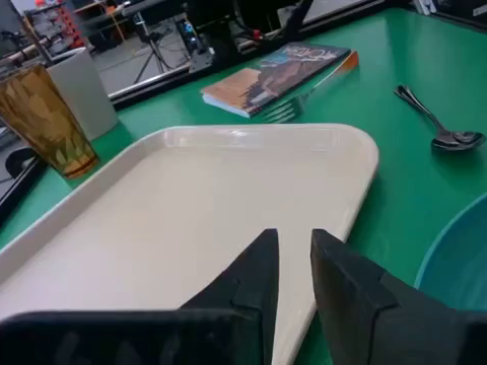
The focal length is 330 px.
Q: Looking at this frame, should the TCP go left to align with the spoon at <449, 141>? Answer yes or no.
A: no
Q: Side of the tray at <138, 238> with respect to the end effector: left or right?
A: left
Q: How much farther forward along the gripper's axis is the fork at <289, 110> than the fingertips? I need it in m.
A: 0.424 m
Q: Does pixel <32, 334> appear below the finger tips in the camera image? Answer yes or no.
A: yes
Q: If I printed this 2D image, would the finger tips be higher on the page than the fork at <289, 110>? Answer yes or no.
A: no
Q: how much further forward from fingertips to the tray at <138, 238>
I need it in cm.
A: 21.9 cm
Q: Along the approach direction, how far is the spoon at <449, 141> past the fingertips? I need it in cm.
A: 21.6 cm
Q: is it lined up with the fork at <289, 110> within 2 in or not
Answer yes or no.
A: yes
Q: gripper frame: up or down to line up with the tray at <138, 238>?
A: down
